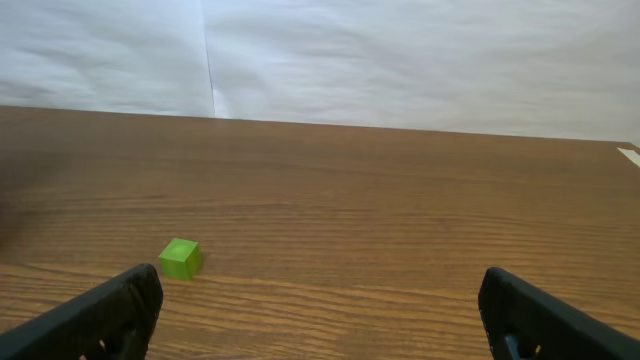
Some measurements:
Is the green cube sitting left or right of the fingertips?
Left

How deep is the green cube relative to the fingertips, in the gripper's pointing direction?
13.3 centimetres

